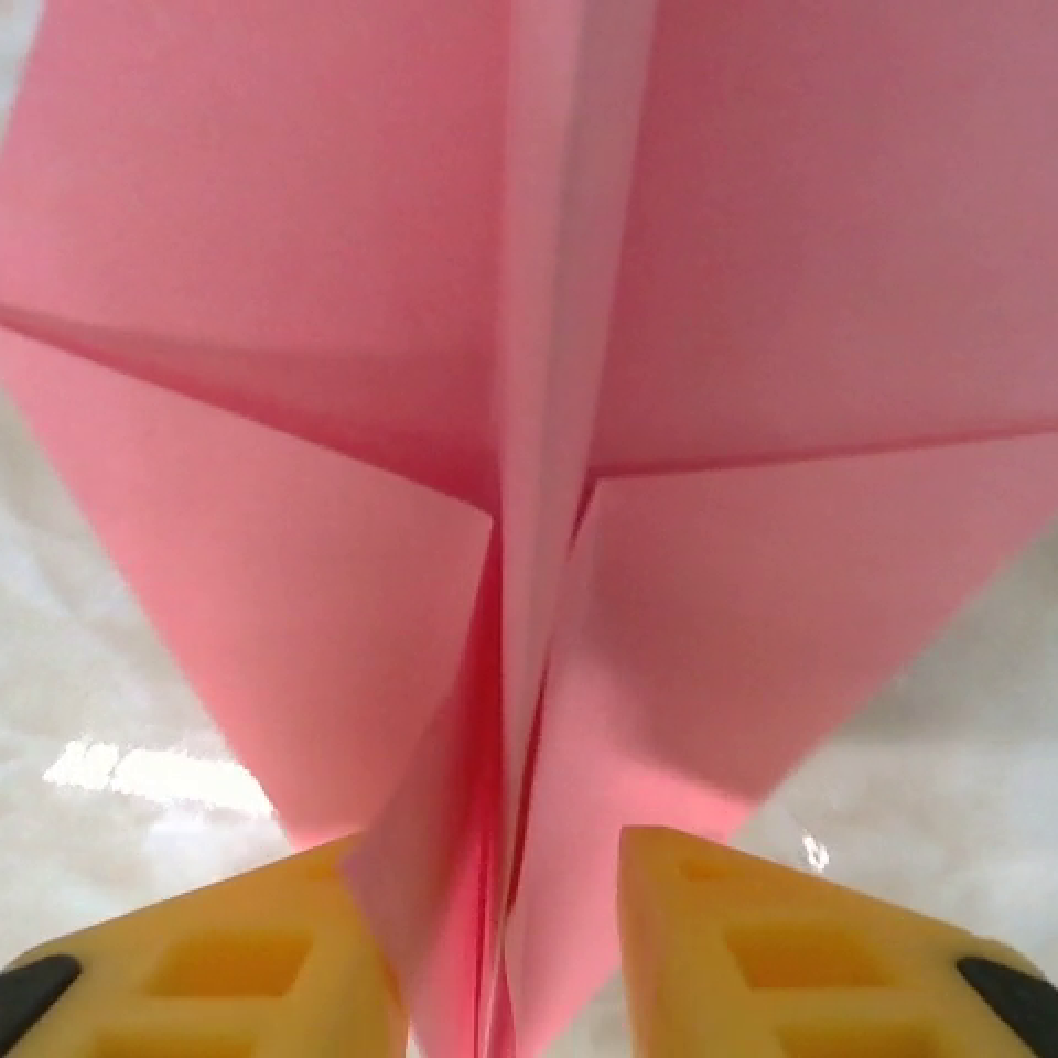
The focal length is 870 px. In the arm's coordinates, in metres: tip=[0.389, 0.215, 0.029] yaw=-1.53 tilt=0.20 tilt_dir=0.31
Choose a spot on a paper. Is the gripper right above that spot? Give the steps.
Paper: pixel (543, 391)
Going straight down, the gripper lands at: (522, 866)
Gap right in the image ≈ 0.002 m
Gap up in the image ≈ 0.050 m
Image right, in the arm's axes = (cos(yaw), sin(yaw)) = (cos(-1.53), sin(-1.53)) = (0.041, -0.999)
Image up, in the arm's axes = (-sin(yaw), cos(yaw)) = (0.999, 0.041)
Move = gap right · image right + gap up · image up = 0.002 · (0.041, -0.999) + 0.050 · (0.999, 0.041) = (0.050, 0.000) m
Goal = tip + move = (0.389, 0.215) + (0.050, 0.000) = (0.439, 0.215) m
Length of the move = √(0.050² + 0.000²) = 0.050 m
Lined up (within 0.02 m)? 0.050 ≥ 0.02, so no
